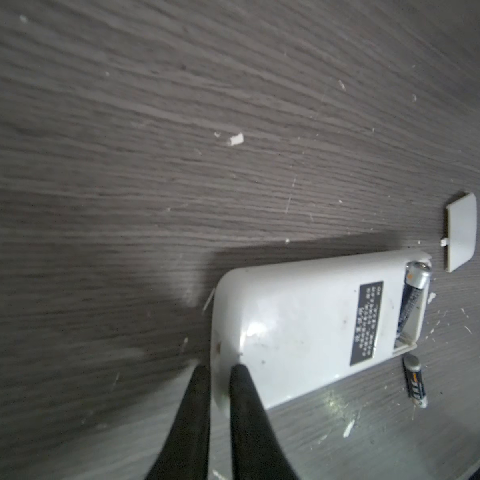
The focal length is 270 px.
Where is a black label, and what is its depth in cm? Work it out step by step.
Position in the image: (369, 301)
Edge pixels: (361, 361), (372, 283)
Apparent span = √((372 - 361)² + (361 - 283)²) = 79 px
Physical span ≈ 3.5 cm
Distance from the camera = focal length × physical span / apparent span = 270 × 3.5 / 79 = 12.0 cm
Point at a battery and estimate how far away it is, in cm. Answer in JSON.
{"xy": [415, 385], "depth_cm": 18.8}
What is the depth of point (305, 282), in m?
0.103
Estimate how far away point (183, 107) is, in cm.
8.7
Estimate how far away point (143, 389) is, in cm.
9.6
